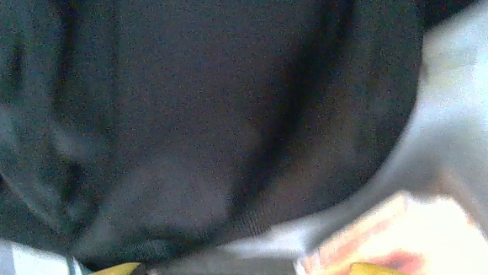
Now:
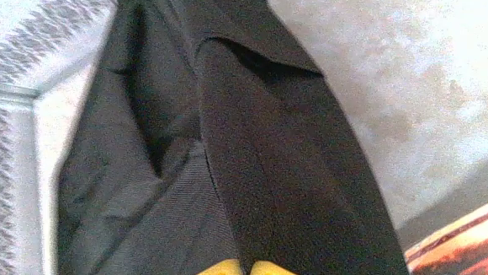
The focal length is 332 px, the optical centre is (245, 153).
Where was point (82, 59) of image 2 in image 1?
hidden
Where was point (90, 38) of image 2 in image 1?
hidden
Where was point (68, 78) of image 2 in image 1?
hidden
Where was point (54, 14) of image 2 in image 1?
out of view
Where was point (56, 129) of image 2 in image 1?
hidden
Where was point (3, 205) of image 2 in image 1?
out of view
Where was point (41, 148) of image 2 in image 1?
hidden
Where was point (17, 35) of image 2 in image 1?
out of view
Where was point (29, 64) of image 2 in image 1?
out of view
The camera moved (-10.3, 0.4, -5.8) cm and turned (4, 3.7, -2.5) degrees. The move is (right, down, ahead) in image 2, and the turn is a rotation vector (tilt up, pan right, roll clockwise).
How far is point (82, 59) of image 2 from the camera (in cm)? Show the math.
In image 1: hidden, so can't triangulate
Estimated depth ≈ 58.8 cm
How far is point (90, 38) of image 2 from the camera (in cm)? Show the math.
In image 1: hidden, so can't triangulate
Estimated depth ≈ 54.6 cm
